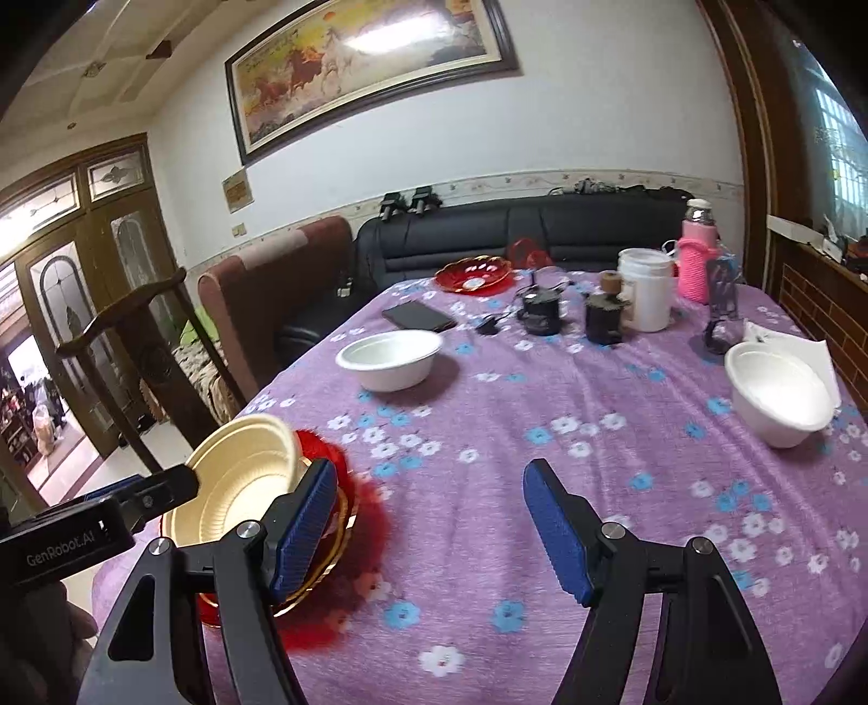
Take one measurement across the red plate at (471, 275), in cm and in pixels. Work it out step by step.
True size ≈ 16.4 cm
Edges: (435, 282), (512, 269)
Size in pixels = √((512 − 435)² + (282 − 269)²) = 78 px
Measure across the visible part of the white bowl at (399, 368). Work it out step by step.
True size ≈ 9.8 cm
Edges: (352, 370), (438, 350)
Size in pixels = √((438 − 352)² + (370 − 350)²) = 88 px
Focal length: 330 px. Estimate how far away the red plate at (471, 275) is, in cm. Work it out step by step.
Distance from the camera = focal length × true size / size in pixels = 330 × 16.4 / 78 = 69.4 cm
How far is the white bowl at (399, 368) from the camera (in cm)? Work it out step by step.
Distance from the camera = focal length × true size / size in pixels = 330 × 9.8 / 88 = 36.8 cm
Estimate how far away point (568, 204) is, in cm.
127.9
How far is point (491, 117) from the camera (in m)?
1.289
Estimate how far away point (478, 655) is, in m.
0.146
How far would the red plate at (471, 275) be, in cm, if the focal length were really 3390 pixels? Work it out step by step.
Distance from the camera = focal length × true size / size in pixels = 3390 × 16.4 / 78 = 712.8 cm
